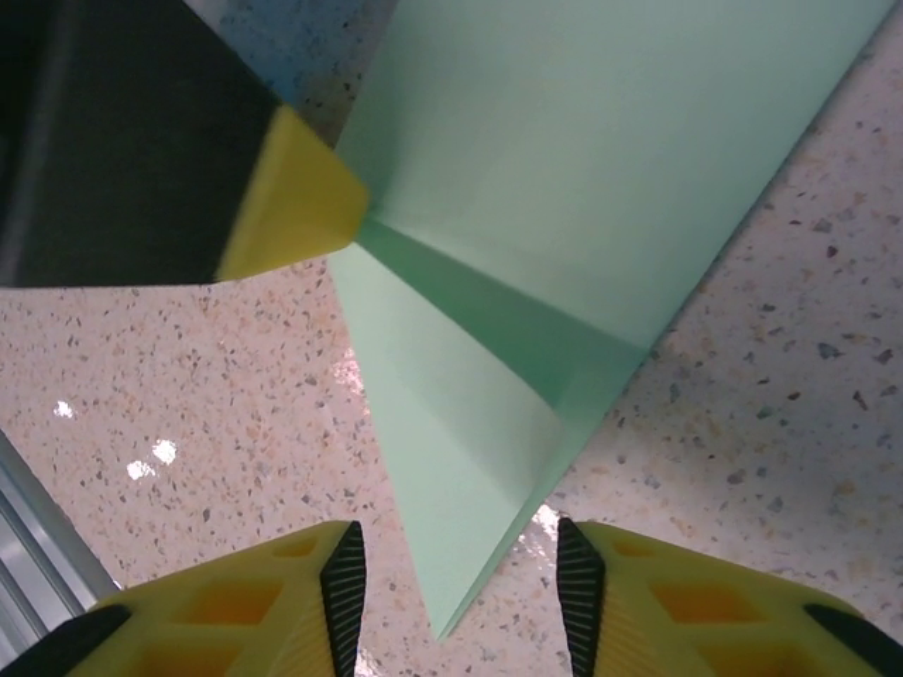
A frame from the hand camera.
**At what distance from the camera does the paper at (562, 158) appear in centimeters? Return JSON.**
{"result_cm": 14.0}

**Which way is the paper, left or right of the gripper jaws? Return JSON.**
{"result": "right"}

